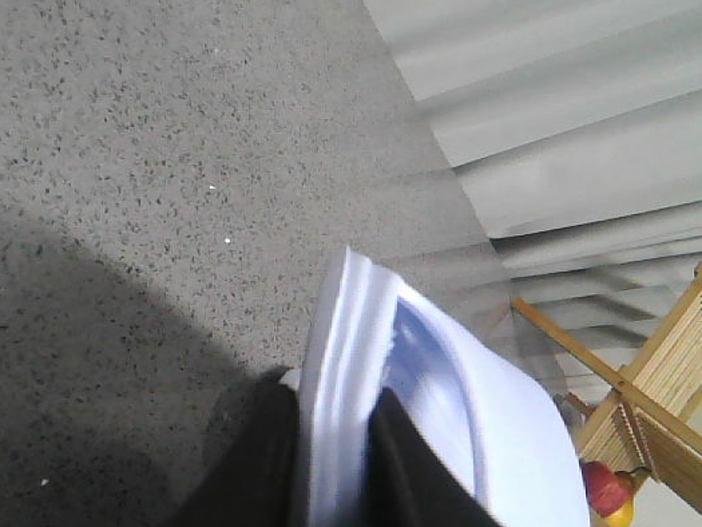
what is distance between the wooden rack at 670,381 and pixel 47,147

approximately 106 cm

Estimate, in the real 3D scene, the distance from pixel 460,432 to pixel 179,476.

approximately 17 cm

Estimate, in the real 3D scene, the distance from pixel 404,250 to pixel 63,264.

approximately 39 cm

Out of pixel 404,250 and the wooden rack at 670,381, which is closer in?

pixel 404,250

Tell me by how much pixel 214,434 is farther from the camera than pixel 63,264.

approximately 6 cm

